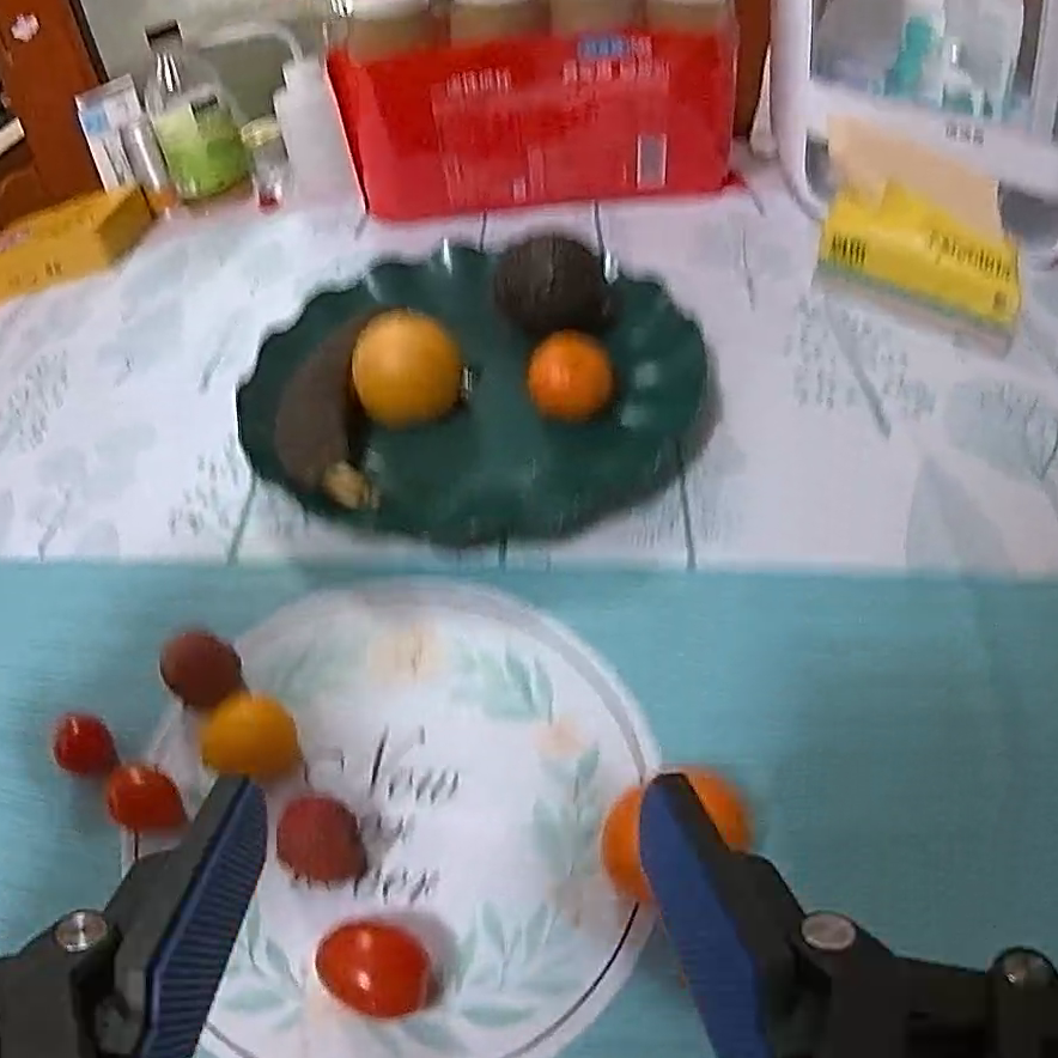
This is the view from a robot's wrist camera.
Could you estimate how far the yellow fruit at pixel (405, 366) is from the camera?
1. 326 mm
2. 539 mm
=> 1
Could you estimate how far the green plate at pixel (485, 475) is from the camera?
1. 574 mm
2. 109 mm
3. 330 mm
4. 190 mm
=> 3
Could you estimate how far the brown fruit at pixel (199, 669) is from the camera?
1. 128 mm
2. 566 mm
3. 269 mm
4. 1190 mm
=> 3
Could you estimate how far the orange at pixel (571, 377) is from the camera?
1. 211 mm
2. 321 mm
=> 2
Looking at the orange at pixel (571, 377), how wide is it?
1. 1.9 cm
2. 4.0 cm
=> 2
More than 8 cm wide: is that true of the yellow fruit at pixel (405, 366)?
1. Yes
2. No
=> 2
